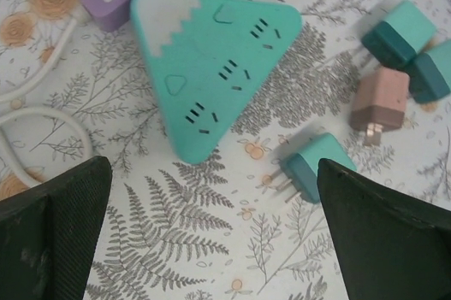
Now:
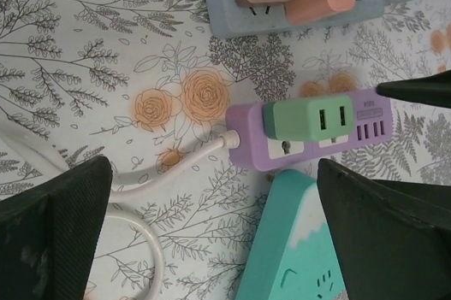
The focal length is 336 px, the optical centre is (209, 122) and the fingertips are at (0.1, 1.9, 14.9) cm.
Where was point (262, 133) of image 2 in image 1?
out of view
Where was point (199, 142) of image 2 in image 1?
[63, 31]
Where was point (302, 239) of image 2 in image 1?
[164, 44]
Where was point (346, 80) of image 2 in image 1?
out of view
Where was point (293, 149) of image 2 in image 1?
out of view
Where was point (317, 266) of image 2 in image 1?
[207, 61]
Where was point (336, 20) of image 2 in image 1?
out of view
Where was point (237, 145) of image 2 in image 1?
[86, 13]
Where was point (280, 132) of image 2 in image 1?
out of view
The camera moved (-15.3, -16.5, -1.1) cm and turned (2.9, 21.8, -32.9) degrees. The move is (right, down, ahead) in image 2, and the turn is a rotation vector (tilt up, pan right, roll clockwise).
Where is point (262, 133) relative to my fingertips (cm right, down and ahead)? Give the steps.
Match in image 1: out of view, so can't triangulate
Estimated depth ≈ 23.9 cm
Right of the camera = (x − centre x) × depth ÷ focal length = (262 − 209) × 23.9 ÷ 336 = 3.8 cm
Down from the camera = (y − centre y) × depth ÷ focal length = (133 − 122) × 23.9 ÷ 336 = 0.8 cm
From the fingertips = (right, down, depth) − fingertips = (3.8, 0.8, 23.9) − (0.1, 1.9, 14.9) = (3.7, -1.1, 9.0) cm
Between the fingers? no
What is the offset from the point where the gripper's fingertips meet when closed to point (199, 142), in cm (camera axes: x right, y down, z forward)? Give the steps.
Match in image 1: (63, 31)
Lens distortion: small
With the camera's turn undone = (63, 31) rotated by (-2.9, -21.8, 32.9) degrees = (-19, -90)
Shift in y = -90 − 142 = -232 px
Pixels from centre = -90 − 122 = -212 px
Depth = (focal length × move down − pixels from centre × move ahead) ÷ shift = (336 × (-16.5) − (-212) × (-1.1)) ÷ (-232) = (-5544 − 233.2) ÷ (-232) = -5777.2 ÷ (-232) = 24.9 cm
Right of the camera = (x − centre x) × depth ÷ focal length = (199 − 209) × 24.9 ÷ 336 = -0.7 cm
Down from the camera = (y − centre y) × depth ÷ focal length = (142 − 122) × 24.9 ÷ 336 = 1.5 cm
From the fingertips = (right, down, depth) − fingertips = (-0.7, 1.5, 24.9) − (0.1, 1.9, 14.9) = (-0.8, -0.4, 10.0) cm
Between the fingers? no
